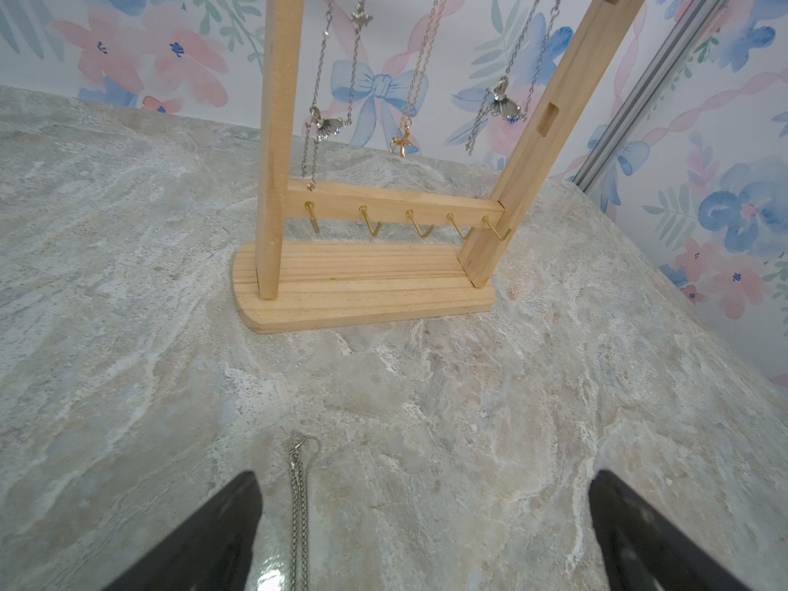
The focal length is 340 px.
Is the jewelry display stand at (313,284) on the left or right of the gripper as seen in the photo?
left
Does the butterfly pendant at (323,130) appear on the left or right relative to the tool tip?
left
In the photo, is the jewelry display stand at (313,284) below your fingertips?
nope
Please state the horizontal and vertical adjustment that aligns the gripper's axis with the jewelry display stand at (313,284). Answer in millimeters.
left: 97 millimeters, down: 42 millimeters
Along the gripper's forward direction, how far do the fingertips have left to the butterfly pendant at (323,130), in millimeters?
about 169 millimeters
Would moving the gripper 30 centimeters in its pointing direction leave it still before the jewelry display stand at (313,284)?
nope
